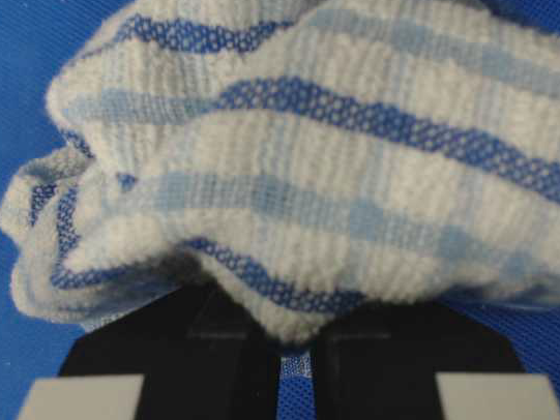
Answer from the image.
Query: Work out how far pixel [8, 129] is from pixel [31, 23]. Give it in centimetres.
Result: Around 2.9 cm, point to point.
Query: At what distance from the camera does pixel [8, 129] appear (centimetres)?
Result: I'd say 18.2 cm.
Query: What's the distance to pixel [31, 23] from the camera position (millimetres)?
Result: I'd estimate 182 mm.
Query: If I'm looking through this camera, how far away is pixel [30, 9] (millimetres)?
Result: I'd estimate 182 mm.
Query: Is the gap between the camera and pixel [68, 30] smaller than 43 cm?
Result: Yes.
